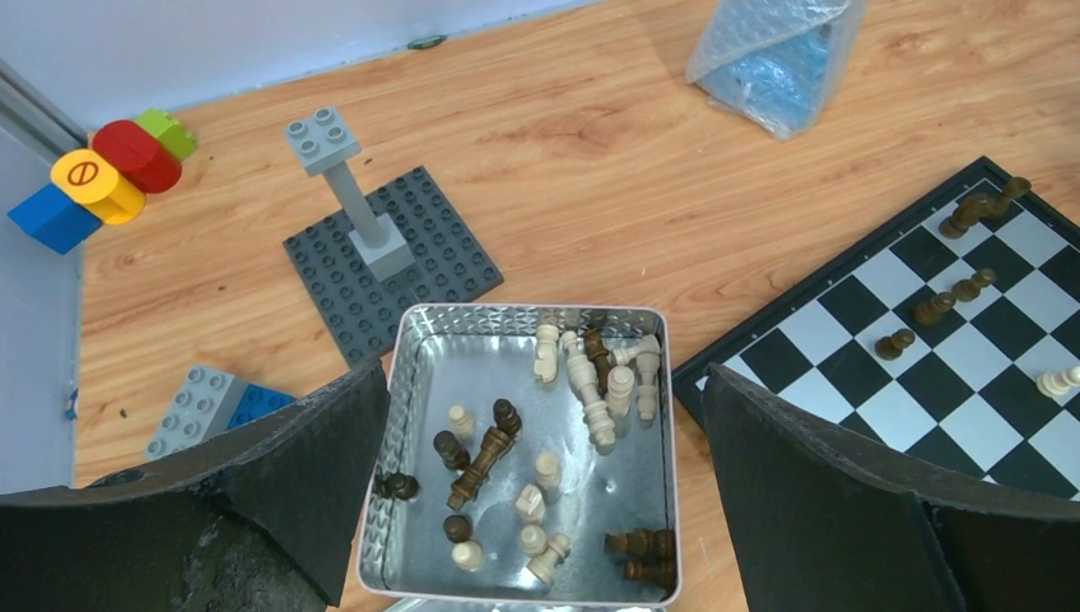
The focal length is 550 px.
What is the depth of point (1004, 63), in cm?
48.9
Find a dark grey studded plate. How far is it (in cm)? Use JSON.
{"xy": [362, 305], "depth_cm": 40.5}
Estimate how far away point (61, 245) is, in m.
0.435
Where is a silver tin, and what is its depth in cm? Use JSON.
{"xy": [466, 344], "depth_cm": 39.5}
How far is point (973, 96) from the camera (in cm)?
47.5
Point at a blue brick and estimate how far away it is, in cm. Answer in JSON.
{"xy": [50, 217], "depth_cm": 41.8}
